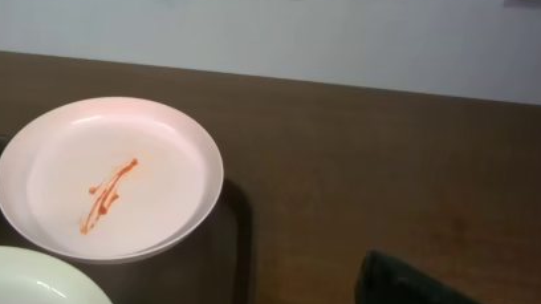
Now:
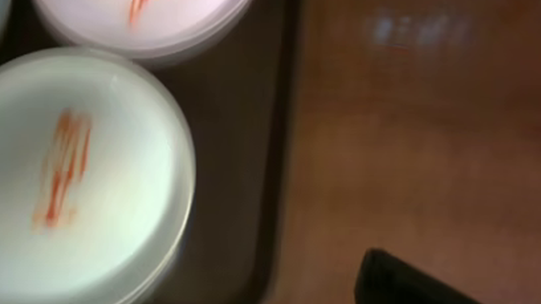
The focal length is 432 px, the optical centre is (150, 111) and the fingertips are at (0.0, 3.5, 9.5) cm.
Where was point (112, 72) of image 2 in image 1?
[51, 274]
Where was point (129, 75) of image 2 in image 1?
[70, 278]
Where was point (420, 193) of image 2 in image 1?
out of view
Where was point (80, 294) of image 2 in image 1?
out of view
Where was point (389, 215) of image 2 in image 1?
out of view
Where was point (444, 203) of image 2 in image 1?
out of view
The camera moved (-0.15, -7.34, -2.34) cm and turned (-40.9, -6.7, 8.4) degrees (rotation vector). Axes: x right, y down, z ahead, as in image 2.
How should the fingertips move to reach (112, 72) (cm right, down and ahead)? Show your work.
Same point in image 1: (51, 274)
Lens distortion: small
Without the rotation = (51, 274) rotated by (40.9, 6.7, -8.4) degrees = (107, -38)
Shift in y = -38 - 72 = -110 px
Pixels from centre = -38 - 111 = -149 px
Depth = (focal length × move down - pixels from centre × move ahead) / shift = (432 × (-7.34) - (-149) × (-2.34)) / (-110) = (-3170.88 - 348.66) / (-110) = -3519.54 / (-110) = 32.0 cm
Right of the camera = (x - centre x) × depth / focal length = (112 - 150) × 32.0 / 432 = -2.8 cm
Down from the camera = (y - centre y) × depth / focal length = (72 - 111) × 32.0 / 432 = -2.9 cm
From the fingertips = (right, down, depth) - fingertips = (-2.8, -2.9, 32.0) - (0.0, 3.5, 9.5) = (-2.8, -6.4, 22.5) cm
Between the fingers? no
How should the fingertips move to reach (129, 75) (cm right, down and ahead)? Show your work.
Same point in image 1: (70, 278)
Lens distortion: small
Without the rotation = (70, 278) rotated by (40.9, 6.7, -8.4) degrees = (125, -37)
Shift in y = -37 - 75 = -112 px
Pixels from centre = -37 - 111 = -148 px
Depth = (focal length × move down - pixels from centre × move ahead) / shift = (432 × (-7.34) - (-148) × (-2.34)) / (-112) = (-3170.88 - 346.32) / (-112) = -3517.2 / (-112) = 31.4 cm
Right of the camera = (x - centre x) × depth / focal length = (129 - 150) × 31.4 / 432 = -1.5 cm
Down from the camera = (y - centre y) × depth / focal length = (75 - 111) × 31.4 / 432 = -2.6 cm
From the fingertips = (right, down, depth) - fingertips = (-1.5, -2.6, 31.4) - (0.0, 3.5, 9.5) = (-1.5, -6.1, 21.9) cm
Between the fingers? no
